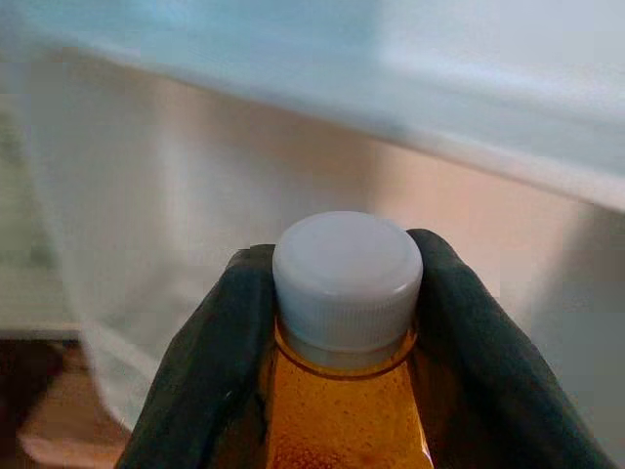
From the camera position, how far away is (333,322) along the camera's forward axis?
68mm

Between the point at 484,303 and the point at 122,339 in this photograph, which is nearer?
the point at 484,303

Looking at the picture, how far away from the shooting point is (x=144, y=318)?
1.011 feet

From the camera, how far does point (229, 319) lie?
0.064 m

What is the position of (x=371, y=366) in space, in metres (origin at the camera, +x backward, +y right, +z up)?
(-0.074, 0.011, -0.026)

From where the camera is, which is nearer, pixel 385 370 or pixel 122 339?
pixel 385 370

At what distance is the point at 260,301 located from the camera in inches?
2.65

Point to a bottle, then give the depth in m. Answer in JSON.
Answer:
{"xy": [342, 410], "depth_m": 0.077}

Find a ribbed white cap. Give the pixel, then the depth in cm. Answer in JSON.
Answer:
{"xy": [346, 278], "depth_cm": 6.9}

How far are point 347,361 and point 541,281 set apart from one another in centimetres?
14.1

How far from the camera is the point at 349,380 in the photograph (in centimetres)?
7.4

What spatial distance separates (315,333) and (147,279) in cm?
27.1

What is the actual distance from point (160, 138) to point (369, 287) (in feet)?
0.749

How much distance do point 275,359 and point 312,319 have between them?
1.0cm

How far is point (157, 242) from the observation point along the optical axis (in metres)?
0.300

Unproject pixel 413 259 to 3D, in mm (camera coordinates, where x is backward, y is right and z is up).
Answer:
(-74, 19, -6)

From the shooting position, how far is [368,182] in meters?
0.195

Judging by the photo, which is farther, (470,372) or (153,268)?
(153,268)

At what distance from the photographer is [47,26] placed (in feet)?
0.590
